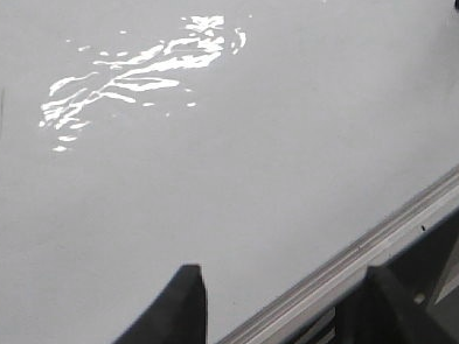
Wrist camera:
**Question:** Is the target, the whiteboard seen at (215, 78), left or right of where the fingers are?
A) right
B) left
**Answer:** B)

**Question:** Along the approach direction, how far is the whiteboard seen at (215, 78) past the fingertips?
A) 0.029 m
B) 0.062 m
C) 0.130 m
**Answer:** C)

